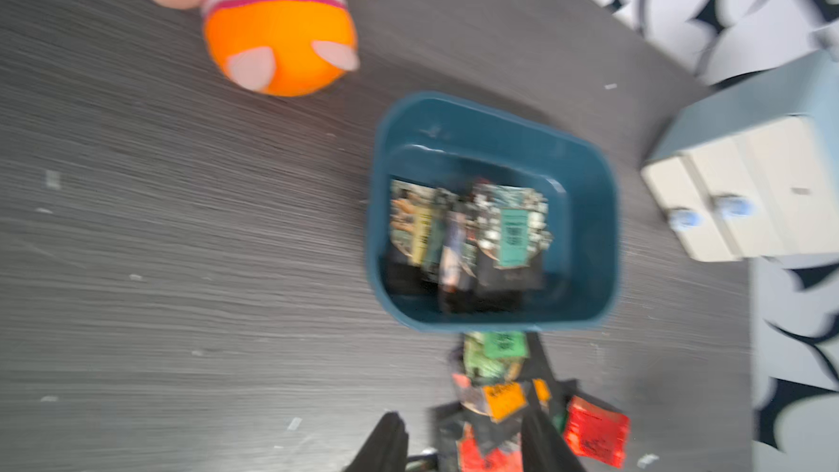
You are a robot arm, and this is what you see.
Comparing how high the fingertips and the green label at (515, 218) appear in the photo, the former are lower.
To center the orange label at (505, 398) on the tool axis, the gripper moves 5 centimeters to the right and 16 centimeters down.
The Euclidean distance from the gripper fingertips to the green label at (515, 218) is 22 centimeters.
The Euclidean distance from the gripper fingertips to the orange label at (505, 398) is 22 centimeters.
